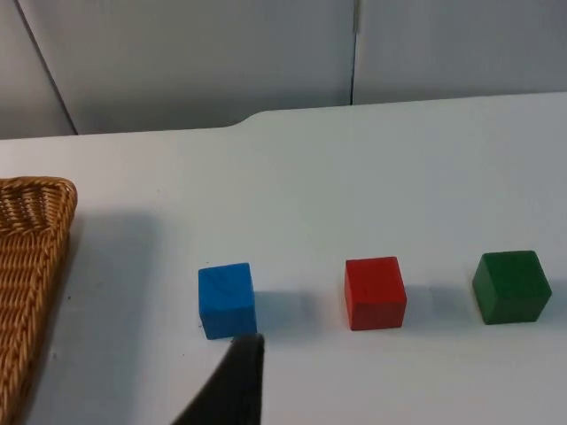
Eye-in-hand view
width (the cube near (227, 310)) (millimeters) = 48
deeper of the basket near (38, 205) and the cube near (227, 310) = basket
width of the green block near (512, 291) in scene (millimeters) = 66
